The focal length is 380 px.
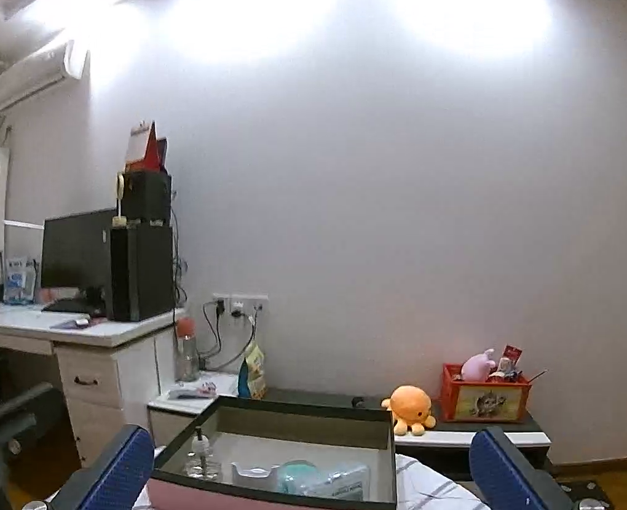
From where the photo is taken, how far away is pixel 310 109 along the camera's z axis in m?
1.49

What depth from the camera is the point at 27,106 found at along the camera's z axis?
181.0 cm

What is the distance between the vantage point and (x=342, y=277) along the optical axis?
147.2cm

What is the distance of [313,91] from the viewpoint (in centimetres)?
148.7

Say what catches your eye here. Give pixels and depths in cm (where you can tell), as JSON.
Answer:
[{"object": "orange plush toy", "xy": [411, 405], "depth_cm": 114.3}, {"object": "clear bottle", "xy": [200, 457]}, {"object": "pink box", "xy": [279, 509], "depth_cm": 30.9}, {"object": "red crate", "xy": [486, 399], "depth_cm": 117.1}]

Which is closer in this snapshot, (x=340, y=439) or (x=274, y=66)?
(x=340, y=439)

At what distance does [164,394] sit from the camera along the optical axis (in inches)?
51.02

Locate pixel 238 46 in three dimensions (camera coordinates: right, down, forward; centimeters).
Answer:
(-33.5, -98.0, 154.6)

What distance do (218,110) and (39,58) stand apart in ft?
4.38

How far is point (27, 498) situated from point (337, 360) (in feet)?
4.94

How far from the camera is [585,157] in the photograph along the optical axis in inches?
50.91

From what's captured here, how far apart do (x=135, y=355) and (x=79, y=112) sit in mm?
1452

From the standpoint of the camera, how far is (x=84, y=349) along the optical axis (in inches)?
42.47

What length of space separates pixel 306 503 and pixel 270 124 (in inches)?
57.21

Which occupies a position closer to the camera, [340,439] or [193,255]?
[340,439]

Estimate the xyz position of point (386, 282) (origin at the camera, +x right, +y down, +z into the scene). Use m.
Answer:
(0.280, 0.103, 1.444)

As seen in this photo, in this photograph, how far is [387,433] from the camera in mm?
505

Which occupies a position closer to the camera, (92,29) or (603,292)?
(603,292)
